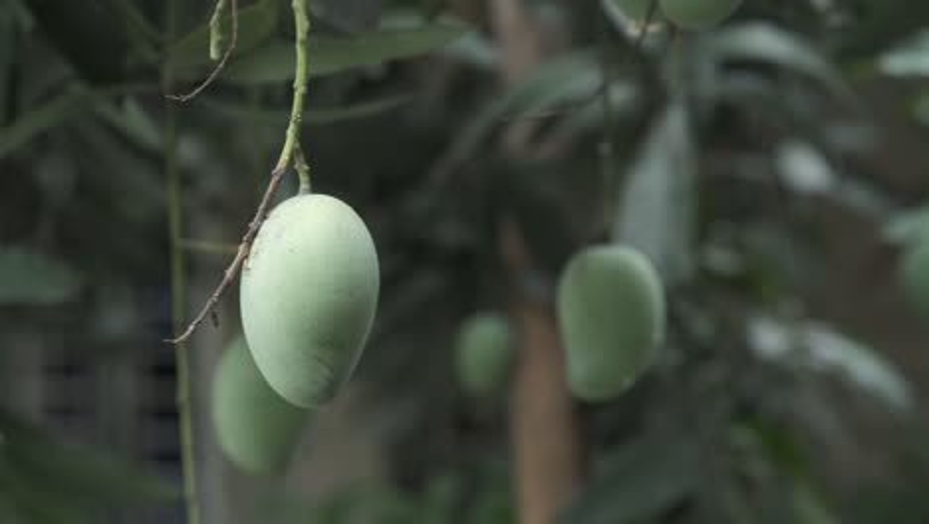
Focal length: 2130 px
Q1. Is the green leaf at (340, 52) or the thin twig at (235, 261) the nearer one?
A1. the thin twig

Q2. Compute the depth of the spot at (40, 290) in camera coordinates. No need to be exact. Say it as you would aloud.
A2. one thousand five hundred thirty-eight millimetres

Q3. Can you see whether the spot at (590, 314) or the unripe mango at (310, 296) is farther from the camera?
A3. the spot at (590, 314)

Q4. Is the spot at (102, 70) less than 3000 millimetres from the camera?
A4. yes

